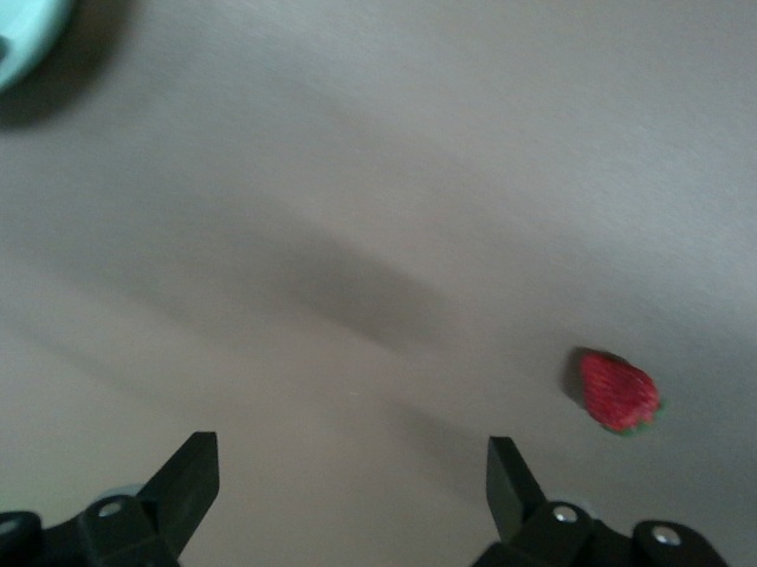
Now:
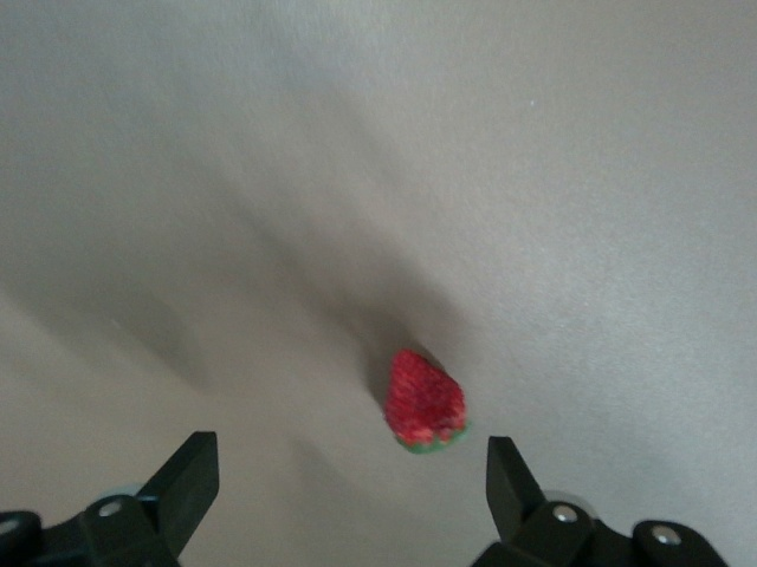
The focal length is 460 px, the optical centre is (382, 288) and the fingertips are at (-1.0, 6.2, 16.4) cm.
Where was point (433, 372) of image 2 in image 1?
[624, 370]
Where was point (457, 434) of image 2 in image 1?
[658, 413]
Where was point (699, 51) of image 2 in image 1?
out of view
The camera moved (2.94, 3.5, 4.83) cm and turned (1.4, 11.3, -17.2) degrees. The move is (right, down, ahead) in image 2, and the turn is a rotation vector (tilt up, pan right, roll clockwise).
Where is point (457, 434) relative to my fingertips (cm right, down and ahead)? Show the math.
Same point in image 1: (658, 413)
Lens distortion: small
Corrected for the turn = (658, 413) rotated by (-1.4, -11.3, 17.2) degrees = (504, 472)
Disparity in x = 504 - 457 = 47 px
Pixels from centre = 504 - 382 = 122 px
Depth = (focal length × move right - pixels from centre × move ahead) / disparity = (460 × 2.94 - 122 × 4.83) / 47 = (1352.4 - 589.26) / 47 = 763.14 / 47 = 16.2 cm
Right of the camera = (x - centre x) × depth / focal length = (457 - 382) × 16.2 / 460 = 2.6 cm
Down from the camera = (y - centre y) × depth / focal length = (434 - 288) × 16.2 / 460 = 5.1 cm
Offset = (right, down, depth) - fingertips = (2.6, 5.1, 16.2) - (-1.0, 6.2, 16.4) = (3.6, -1.1, -0.2) cm
Between the fingers? maybe
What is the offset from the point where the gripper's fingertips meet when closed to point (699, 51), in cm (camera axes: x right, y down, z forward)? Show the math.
Same point in image 1: out of view, so can't triangulate
Depth by eye ≈ 15.5 cm
Right of the camera ≈ 10.8 cm
Down from the camera ≈ -8.1 cm
Offset = (right, down, depth) - fingertips = (10.8, -8.1, 15.5) - (-1.0, 6.2, 16.4) = (11.8, -14.3, -0.9) cm
Between the fingers? no
